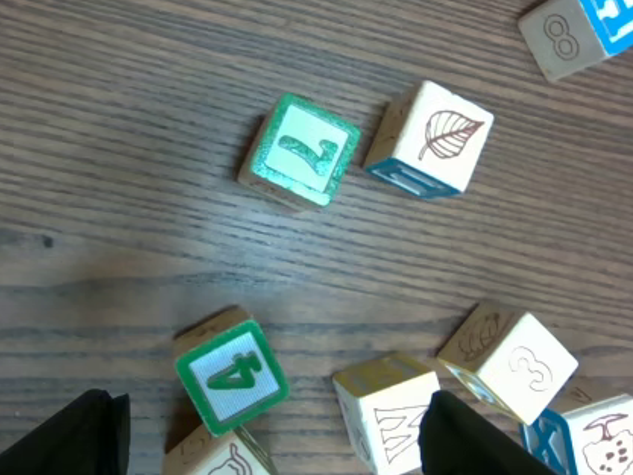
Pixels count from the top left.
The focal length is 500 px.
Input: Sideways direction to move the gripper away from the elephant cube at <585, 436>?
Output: left
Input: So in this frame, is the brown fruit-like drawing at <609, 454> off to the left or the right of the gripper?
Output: right
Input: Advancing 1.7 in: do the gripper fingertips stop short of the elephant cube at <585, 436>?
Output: Yes.
